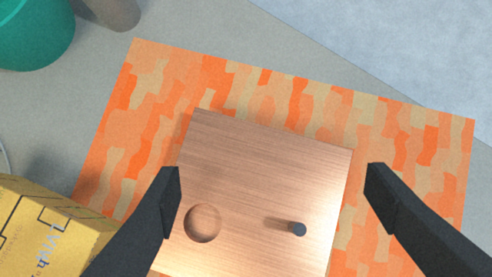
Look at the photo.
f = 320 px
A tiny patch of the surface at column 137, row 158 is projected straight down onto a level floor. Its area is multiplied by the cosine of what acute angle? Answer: 0 deg
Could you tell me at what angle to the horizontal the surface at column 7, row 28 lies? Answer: 88 deg
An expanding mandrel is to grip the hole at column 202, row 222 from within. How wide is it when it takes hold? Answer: 0.036 m
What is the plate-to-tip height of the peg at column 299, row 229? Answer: 0.050 m
